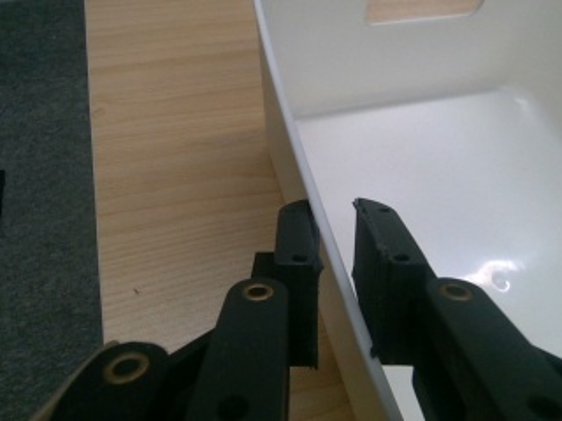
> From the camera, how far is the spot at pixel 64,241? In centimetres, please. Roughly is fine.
84 centimetres.
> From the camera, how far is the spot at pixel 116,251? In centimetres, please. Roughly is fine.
19 centimetres.
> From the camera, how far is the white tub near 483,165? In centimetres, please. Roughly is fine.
22 centimetres.
